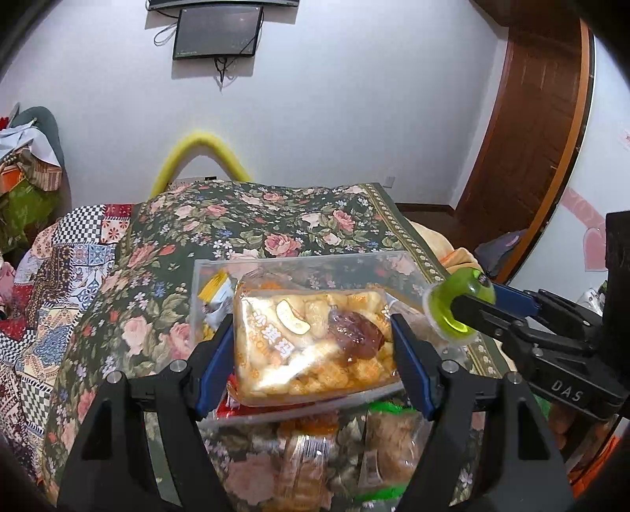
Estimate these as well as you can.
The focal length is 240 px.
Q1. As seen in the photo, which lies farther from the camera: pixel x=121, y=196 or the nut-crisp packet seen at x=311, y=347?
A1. pixel x=121, y=196

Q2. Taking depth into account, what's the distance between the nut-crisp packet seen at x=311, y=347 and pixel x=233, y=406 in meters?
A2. 0.147

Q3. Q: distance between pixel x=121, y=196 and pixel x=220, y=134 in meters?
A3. 0.692

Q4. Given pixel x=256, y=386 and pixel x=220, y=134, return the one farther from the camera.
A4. pixel x=220, y=134

